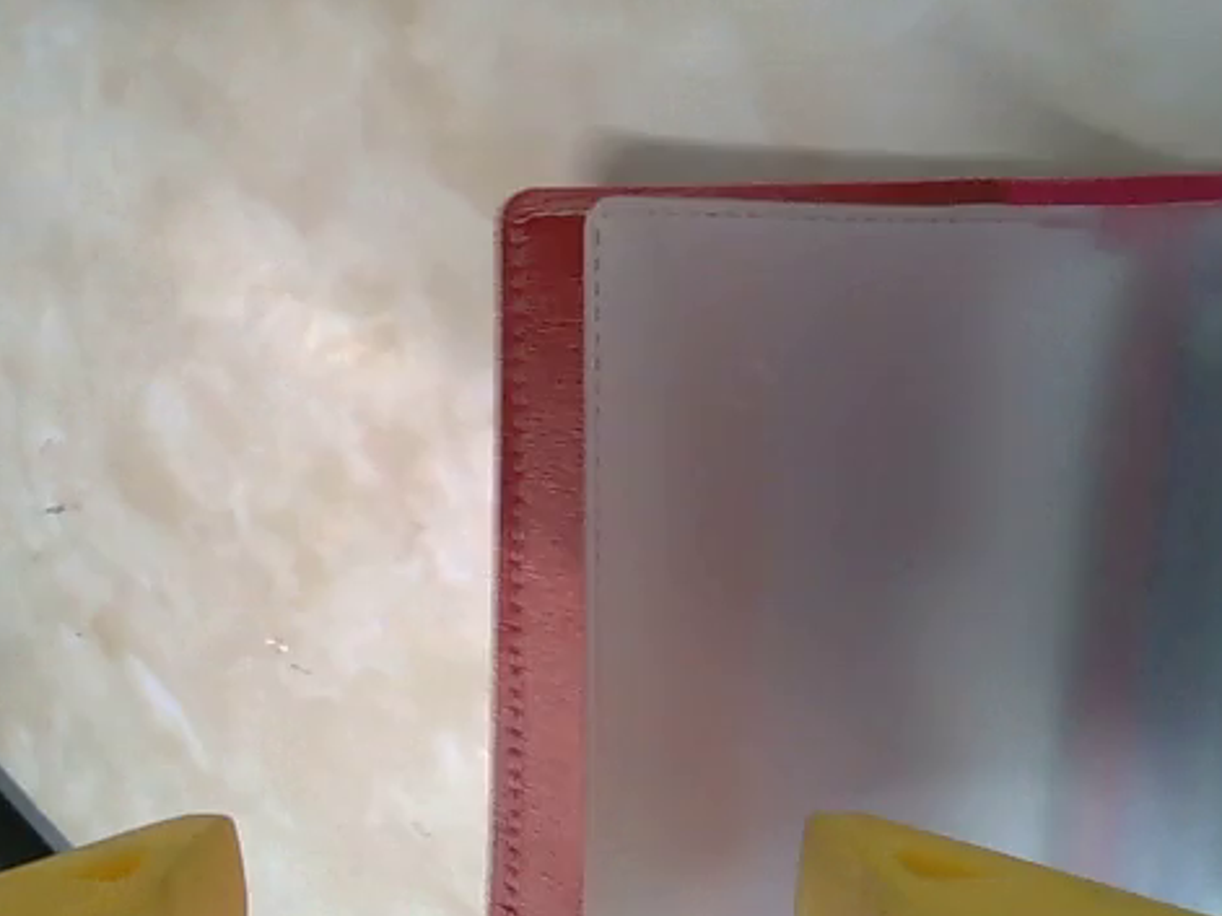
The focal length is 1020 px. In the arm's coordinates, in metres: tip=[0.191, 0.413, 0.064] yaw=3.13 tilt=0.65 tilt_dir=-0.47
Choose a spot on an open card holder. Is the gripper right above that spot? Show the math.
Open card holder: at (538, 626)
Where the gripper would land: (748, 676)
Error right in the picture ≈ -0.029 m
Error up in the picture ≈ 0.004 m
Picture right, in the arm's axes = (cos(yaw), sin(yaw)) = (cos(3.13), sin(3.13)) = (-1.000, 0.012)
Picture up, in the arm's axes = (-sin(yaw), cos(yaw)) = (-0.012, -1.000)
Move = error right * picture right + error up * picture up = -0.029 * (-1.000, 0.012) + 0.004 * (-0.012, -1.000) = (0.029, -0.004) m
New position = tip + move = (0.191, 0.413) + (0.029, -0.004) = (0.220, 0.409) m
Length of the move = sqrt(0.029^2 + (-0.004)^2) = 0.029 m
Lined up (within 0.02 m)? 0.029 >= 0.02, so no
